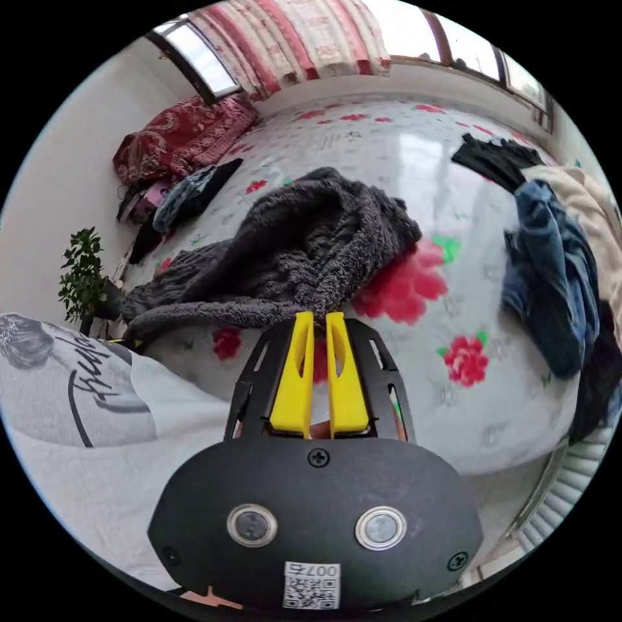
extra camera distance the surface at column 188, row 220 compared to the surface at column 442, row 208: 32.1 cm
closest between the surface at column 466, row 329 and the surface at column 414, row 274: the surface at column 466, row 329
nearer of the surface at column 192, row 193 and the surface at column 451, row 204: the surface at column 451, row 204
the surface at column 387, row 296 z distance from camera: 26.4 cm
